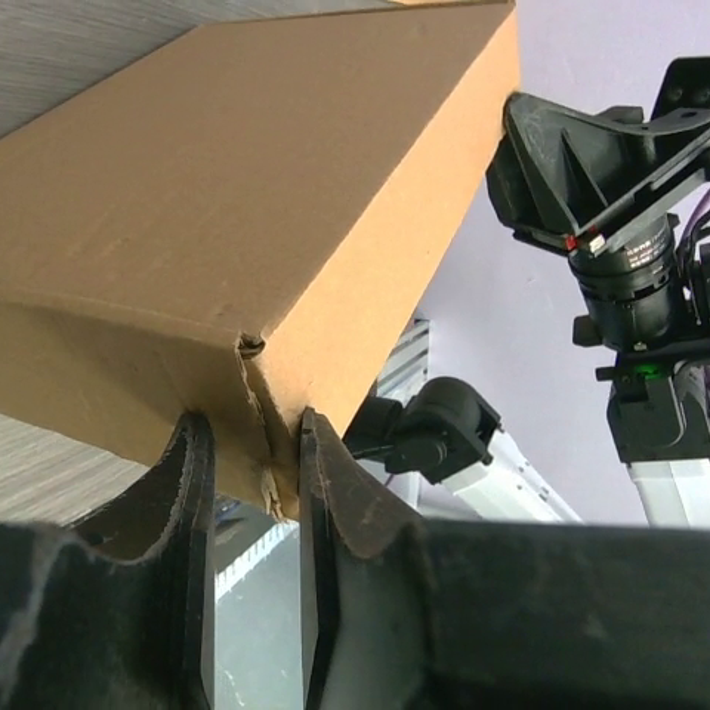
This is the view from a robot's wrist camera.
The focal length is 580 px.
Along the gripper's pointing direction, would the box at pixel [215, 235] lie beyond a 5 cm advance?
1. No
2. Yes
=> 1. No
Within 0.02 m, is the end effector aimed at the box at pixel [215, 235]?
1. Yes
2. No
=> 2. No
